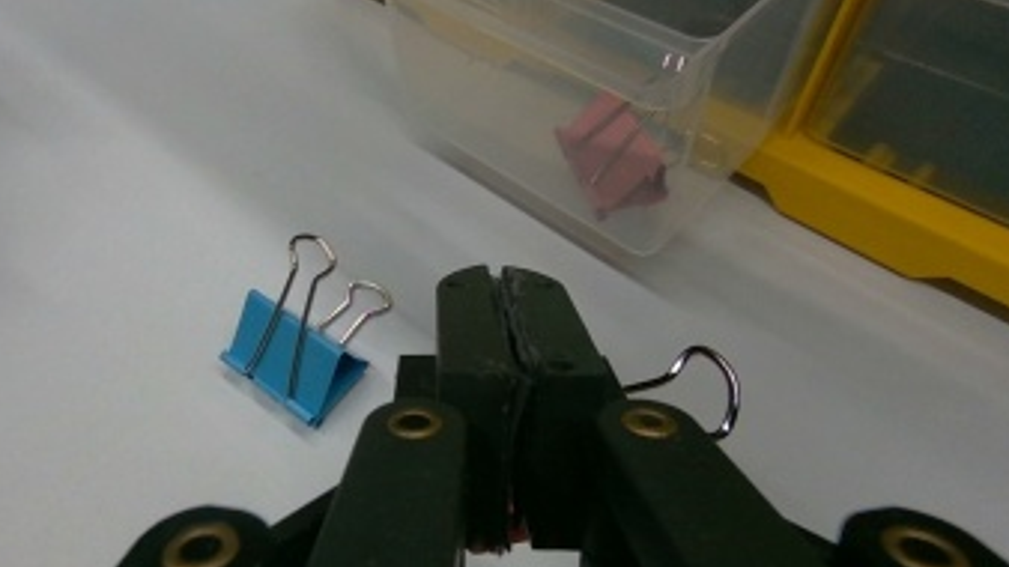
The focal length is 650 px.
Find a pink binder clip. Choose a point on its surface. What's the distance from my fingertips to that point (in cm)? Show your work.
Where the fingertips would meet: pixel (492, 320), depth ≈ 11.2 cm
Pink binder clip: pixel (616, 150), depth ≈ 18.0 cm
Forward = object depth - fingertip depth = 18.0 - 11.2 = 6.8 cm
Right of the fingertips ≈ 4.0 cm
Down from the fingertips ≈ -4.3 cm
Straight-line distance = √(forward² + right² + down²) = √(6.8² + 4.0² + (-4.3)²) = 9.0 cm
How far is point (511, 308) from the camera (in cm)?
10.1
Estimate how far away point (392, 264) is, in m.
0.24
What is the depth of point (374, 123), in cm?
29.2
